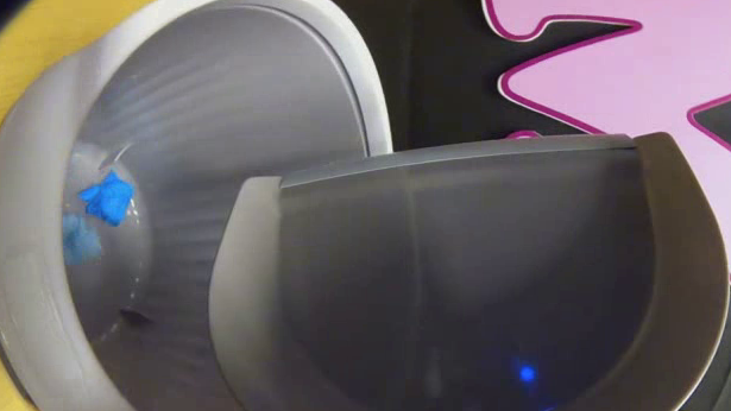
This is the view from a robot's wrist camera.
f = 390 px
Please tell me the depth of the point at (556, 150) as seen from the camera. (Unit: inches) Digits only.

6

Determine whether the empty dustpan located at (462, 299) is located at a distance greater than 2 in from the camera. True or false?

true

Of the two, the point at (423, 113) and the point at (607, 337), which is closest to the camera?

point at (607, 337)

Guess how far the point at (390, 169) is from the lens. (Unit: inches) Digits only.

7

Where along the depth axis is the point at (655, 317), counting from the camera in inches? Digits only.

4

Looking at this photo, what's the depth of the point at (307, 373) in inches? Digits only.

6

